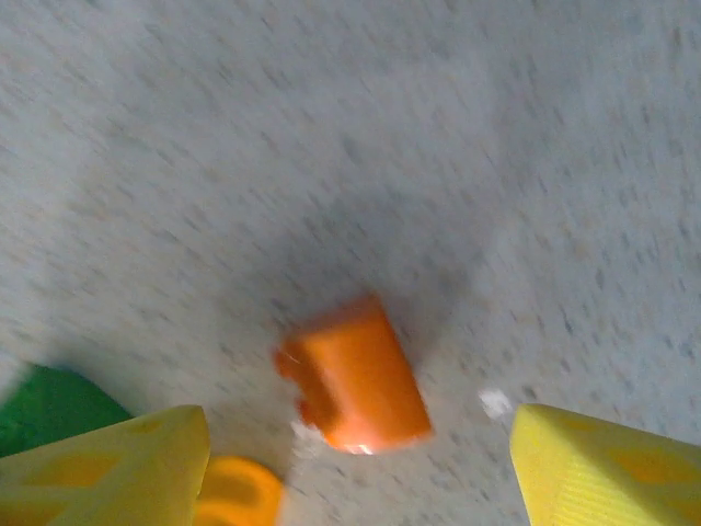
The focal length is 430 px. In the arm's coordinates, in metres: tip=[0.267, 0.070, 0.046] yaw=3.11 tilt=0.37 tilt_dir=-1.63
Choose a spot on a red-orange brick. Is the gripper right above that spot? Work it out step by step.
Red-orange brick: at (356, 378)
Spot straight below the gripper: (357, 408)
Offset right in the image: about 0.000 m
Offset up in the image: about 0.008 m
Image right, in the arm's axes = (cos(yaw), sin(yaw)) = (cos(3.11), sin(3.11)) = (-1.000, 0.032)
Image up, in the arm's axes = (-sin(yaw), cos(yaw)) = (-0.032, -1.000)
Move = offset right * image right + offset up * image up = 0.000 * (-1.000, 0.032) + 0.008 * (-0.032, -1.000) = (0.000, -0.008) m
New position = tip + move = (0.267, 0.070) + (0.000, -0.008) = (0.267, 0.062) m
Distance to move = sqrt(0.000^2 + (-0.008)^2) = 0.008 m
Lined up (within 0.02 m)? 0.008 < 0.02, so yes
